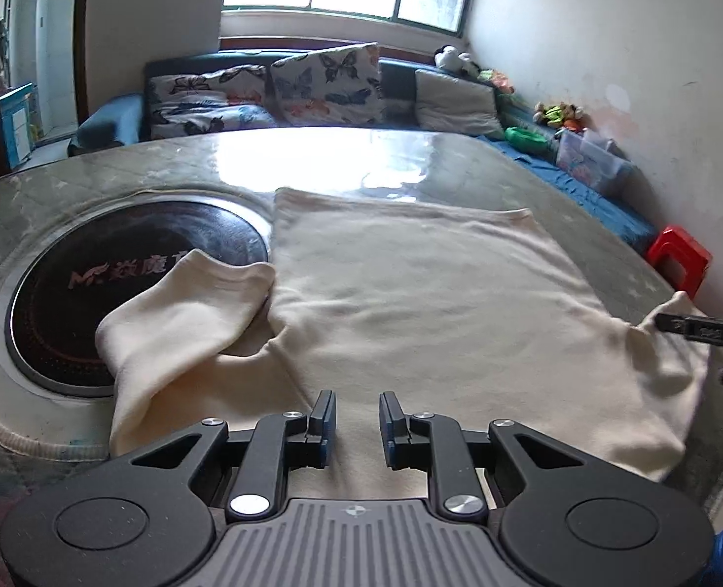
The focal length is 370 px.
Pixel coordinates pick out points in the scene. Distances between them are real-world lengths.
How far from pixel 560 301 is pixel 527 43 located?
2676mm

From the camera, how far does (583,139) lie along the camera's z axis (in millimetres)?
1592

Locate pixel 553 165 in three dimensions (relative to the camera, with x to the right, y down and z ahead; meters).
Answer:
(1.096, -0.744, 1.801)

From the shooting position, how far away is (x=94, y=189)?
34.5 centimetres

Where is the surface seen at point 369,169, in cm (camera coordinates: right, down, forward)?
(1.1, -16.0, 45.2)

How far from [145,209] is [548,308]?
1.268 ft

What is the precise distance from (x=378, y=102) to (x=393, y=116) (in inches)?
7.45

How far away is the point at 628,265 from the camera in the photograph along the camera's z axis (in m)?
0.389

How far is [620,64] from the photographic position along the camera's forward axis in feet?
4.583

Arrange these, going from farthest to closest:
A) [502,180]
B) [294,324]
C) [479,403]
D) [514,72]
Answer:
[514,72] → [502,180] → [294,324] → [479,403]

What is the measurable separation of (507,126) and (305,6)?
168.7 centimetres

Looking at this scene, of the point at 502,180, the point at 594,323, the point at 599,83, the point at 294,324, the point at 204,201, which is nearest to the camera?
the point at 294,324

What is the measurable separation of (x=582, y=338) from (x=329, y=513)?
0.838 feet

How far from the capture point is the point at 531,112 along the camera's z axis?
2.020m

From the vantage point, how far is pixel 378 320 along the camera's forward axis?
0.236m

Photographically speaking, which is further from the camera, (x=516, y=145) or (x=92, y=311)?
(x=516, y=145)

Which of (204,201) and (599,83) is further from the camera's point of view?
(599,83)

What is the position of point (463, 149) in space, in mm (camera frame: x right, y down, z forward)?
(181, -258, 601)

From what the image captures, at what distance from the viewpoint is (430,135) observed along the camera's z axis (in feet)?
2.052

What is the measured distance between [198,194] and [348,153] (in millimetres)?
226

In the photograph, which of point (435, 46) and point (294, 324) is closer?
point (294, 324)

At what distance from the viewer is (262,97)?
5.331ft

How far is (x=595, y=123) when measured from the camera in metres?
1.714
